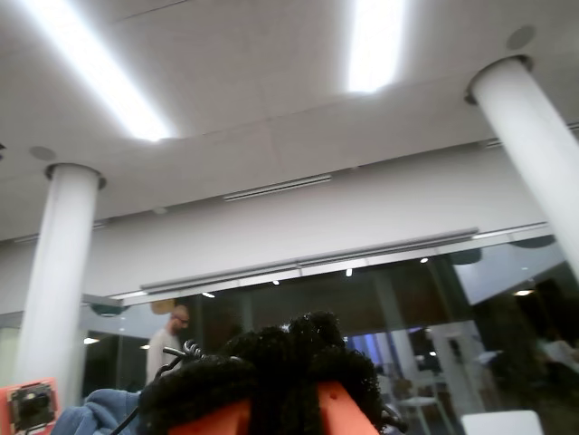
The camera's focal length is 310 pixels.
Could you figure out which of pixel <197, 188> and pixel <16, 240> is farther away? pixel <16, 240>
